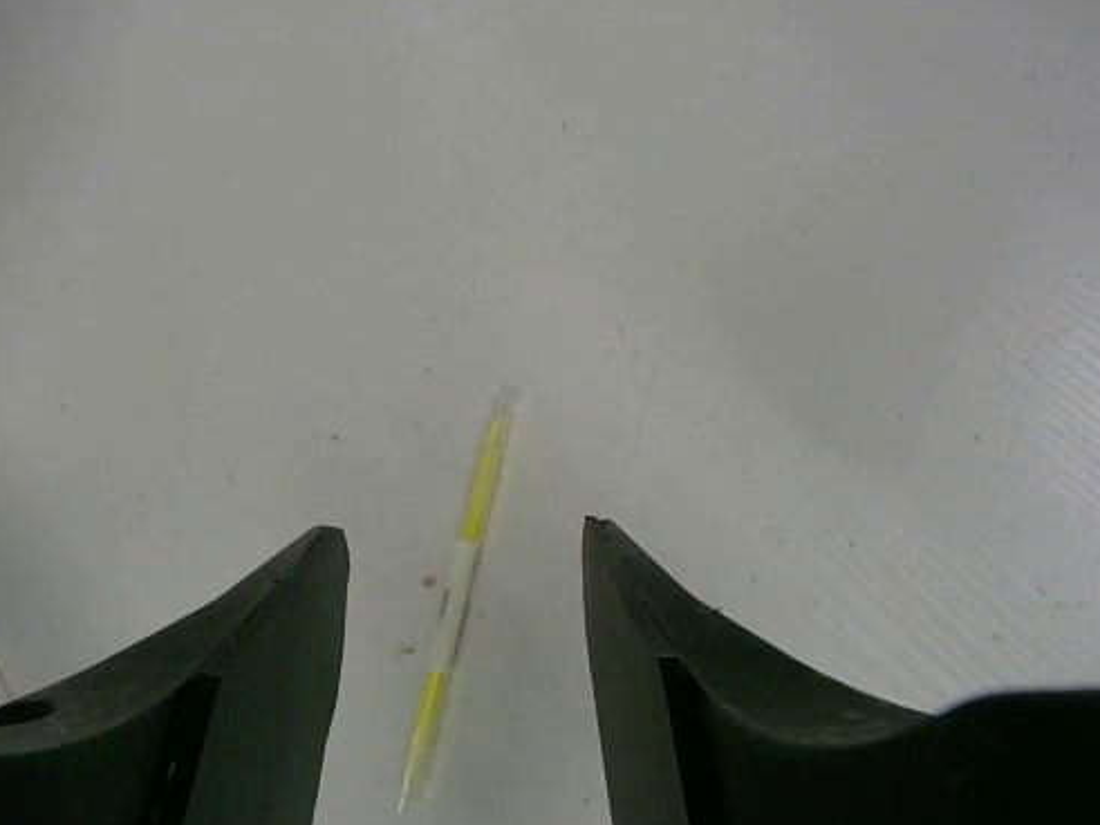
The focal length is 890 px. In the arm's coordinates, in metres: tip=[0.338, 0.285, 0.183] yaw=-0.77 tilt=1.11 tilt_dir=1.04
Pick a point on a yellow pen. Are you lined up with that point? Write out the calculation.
Yellow pen: pixel (493, 442)
Spot straight below the gripper: (687, 564)
Error right in the image ≈ -0.067 m
Error up in the image ≈ 0.045 m
Image right, in the arm's axes = (cos(yaw), sin(yaw)) = (cos(-0.77), sin(-0.77)) = (0.718, -0.696)
Image up, in the arm's axes = (-sin(yaw), cos(yaw)) = (0.696, 0.718)
Move = error right × image right + error up × image up = -0.067 × (0.718, -0.696) + 0.045 × (0.696, 0.718) = (-0.017, 0.079) m
New position = tip + move = (0.338, 0.285) + (-0.017, 0.079) = (0.321, 0.364) m
Distance to move = √((-0.017)² + 0.079²) = 0.081 m
Lined up (within 0.02 m)? 0.081 ≥ 0.02, so no
